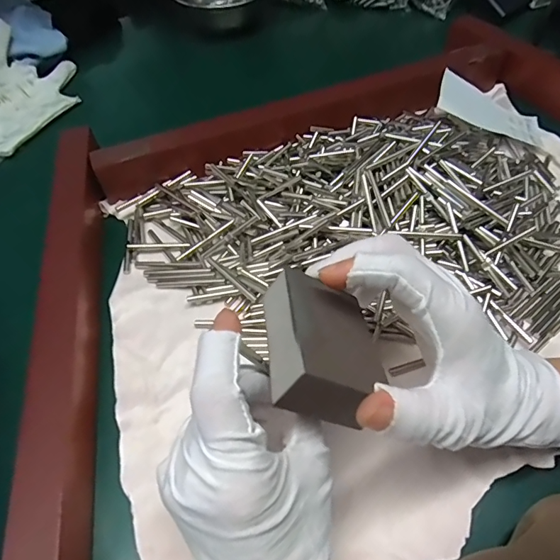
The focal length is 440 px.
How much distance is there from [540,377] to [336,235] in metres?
0.16

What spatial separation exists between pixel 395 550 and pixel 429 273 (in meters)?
0.15

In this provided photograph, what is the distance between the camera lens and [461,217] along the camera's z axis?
327mm

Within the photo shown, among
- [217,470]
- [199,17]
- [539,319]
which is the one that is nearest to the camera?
[217,470]

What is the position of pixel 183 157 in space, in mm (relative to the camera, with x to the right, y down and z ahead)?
(-81, -104, 372)

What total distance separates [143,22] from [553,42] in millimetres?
524

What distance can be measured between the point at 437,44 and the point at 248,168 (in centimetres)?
37.4

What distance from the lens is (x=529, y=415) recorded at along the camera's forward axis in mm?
210

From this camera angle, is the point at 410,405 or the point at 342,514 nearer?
the point at 410,405

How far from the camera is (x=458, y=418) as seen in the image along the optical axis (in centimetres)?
19.1

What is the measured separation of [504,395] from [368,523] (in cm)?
10.1

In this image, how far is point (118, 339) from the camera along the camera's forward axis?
30.7 cm

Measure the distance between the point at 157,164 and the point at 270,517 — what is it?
0.29 metres

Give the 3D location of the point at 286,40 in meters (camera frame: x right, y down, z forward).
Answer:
(0.008, -0.324, 0.593)

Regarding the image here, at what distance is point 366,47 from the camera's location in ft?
1.95

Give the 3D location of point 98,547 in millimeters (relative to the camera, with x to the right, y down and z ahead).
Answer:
(-97, 143, 234)

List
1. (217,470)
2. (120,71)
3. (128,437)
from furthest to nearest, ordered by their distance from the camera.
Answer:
(120,71) → (128,437) → (217,470)

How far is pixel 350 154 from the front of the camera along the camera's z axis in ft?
1.18

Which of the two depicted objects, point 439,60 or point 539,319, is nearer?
point 539,319

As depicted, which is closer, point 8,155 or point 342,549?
point 342,549

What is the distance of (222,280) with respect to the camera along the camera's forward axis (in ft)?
1.05

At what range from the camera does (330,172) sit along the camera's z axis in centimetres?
35.4

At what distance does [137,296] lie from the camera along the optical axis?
324 mm
